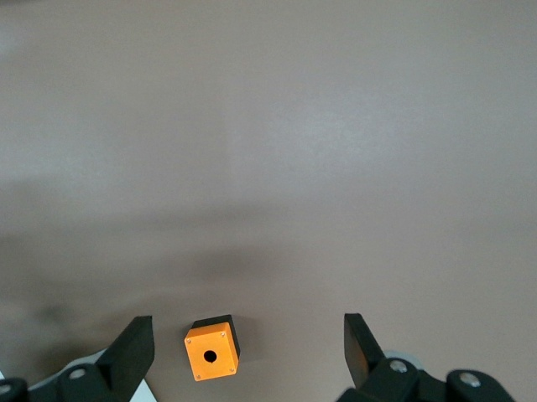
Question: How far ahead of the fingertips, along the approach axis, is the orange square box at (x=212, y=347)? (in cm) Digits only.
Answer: 34.2

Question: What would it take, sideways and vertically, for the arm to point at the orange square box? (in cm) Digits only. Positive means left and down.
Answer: (+8.0, +21.8)

